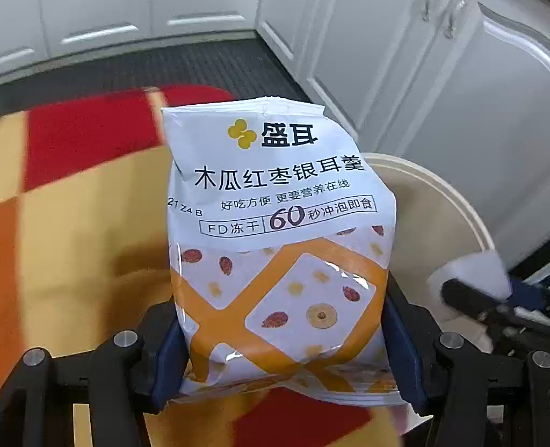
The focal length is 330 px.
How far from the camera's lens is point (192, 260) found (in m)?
0.10

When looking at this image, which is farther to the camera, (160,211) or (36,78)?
(36,78)

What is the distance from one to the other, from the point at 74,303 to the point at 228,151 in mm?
143

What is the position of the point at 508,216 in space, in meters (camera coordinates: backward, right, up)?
(-0.509, 0.437, 0.005)

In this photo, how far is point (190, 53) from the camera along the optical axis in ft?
3.92

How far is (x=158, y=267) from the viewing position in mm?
194

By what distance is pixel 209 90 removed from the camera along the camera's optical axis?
0.30 m

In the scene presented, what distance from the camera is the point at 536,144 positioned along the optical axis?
413mm

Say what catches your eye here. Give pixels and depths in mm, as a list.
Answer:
- cream bin (449, 189): 381 mm
- table cloth (24, 275): 169 mm

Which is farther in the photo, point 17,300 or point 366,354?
point 17,300

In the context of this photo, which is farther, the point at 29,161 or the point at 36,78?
the point at 36,78

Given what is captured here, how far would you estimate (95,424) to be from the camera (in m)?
0.05

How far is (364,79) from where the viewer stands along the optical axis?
30.82 inches

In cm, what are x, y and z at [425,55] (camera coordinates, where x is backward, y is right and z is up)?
(-57.6, 31.6, 34.9)

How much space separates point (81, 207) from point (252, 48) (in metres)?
1.31

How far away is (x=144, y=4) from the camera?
3.274 feet

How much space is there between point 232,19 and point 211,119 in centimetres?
138.4
